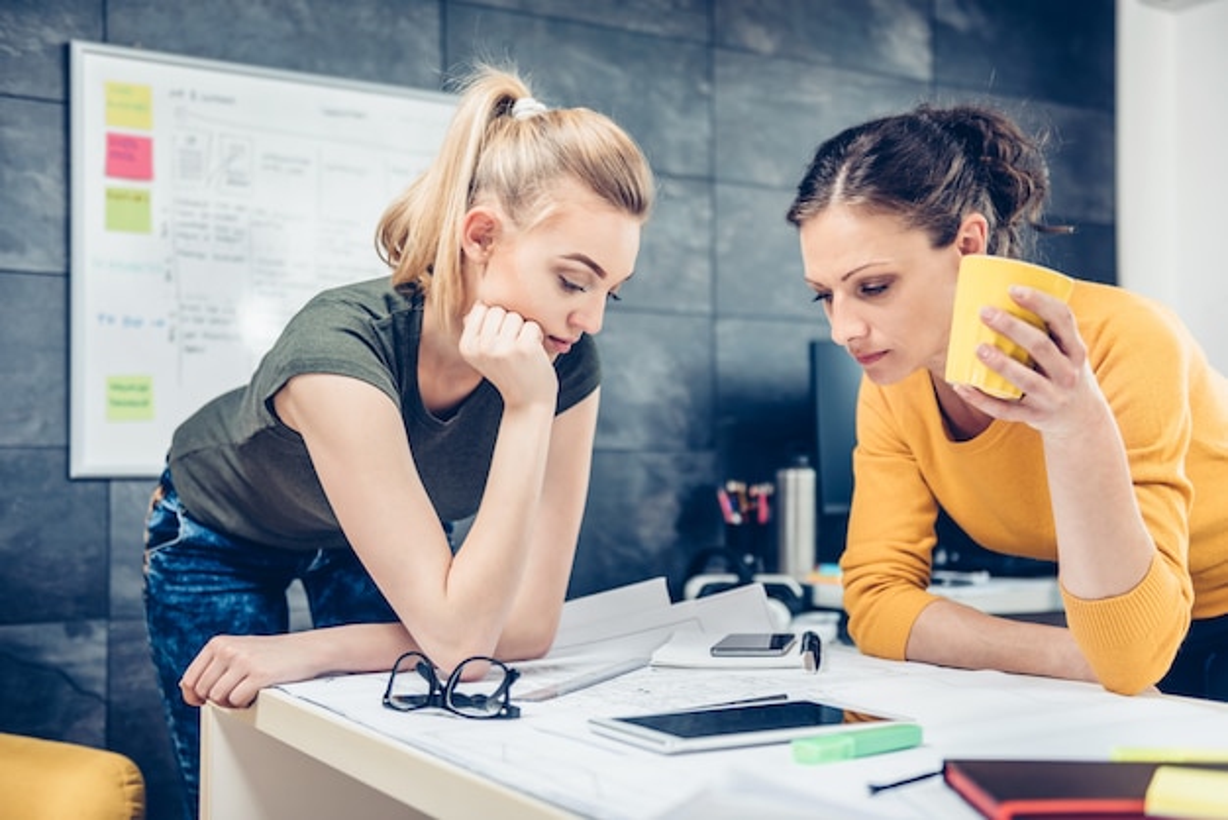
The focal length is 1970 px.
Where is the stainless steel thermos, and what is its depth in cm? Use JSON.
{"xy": [795, 518], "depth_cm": 376.2}
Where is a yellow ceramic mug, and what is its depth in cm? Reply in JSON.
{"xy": [997, 295], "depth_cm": 159.9}
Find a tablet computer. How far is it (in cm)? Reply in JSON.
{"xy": [738, 724], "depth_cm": 149.6}
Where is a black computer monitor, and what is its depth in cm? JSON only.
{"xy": [834, 440], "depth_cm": 370.7}
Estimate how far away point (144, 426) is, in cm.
326.9
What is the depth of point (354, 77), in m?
3.54
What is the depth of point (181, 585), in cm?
226.3
